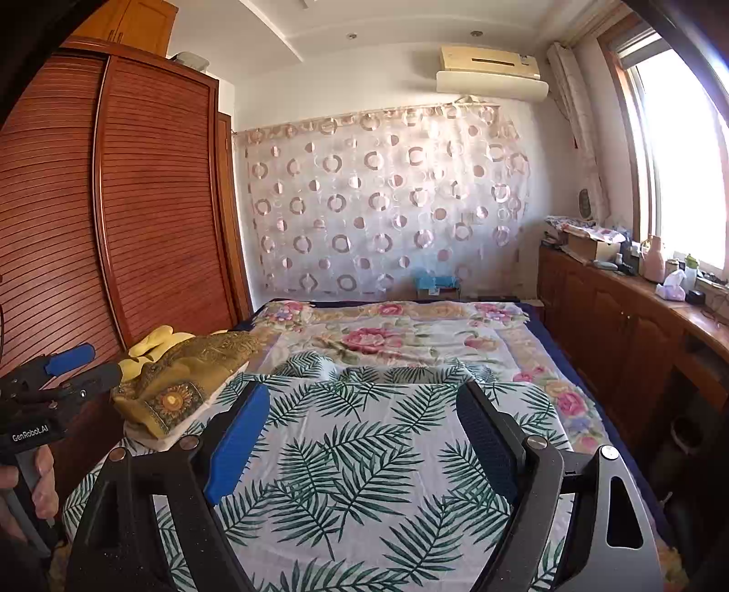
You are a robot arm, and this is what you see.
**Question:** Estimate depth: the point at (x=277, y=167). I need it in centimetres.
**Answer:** 197.4 cm

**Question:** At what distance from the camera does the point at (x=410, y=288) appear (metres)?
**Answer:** 2.188 m

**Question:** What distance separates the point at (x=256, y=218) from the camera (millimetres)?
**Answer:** 2146 mm

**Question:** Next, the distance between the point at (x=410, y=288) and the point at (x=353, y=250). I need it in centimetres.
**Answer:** 53.9 cm

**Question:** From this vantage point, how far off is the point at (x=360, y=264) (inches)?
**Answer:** 85.8 in

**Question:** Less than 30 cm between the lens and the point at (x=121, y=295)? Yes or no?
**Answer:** no

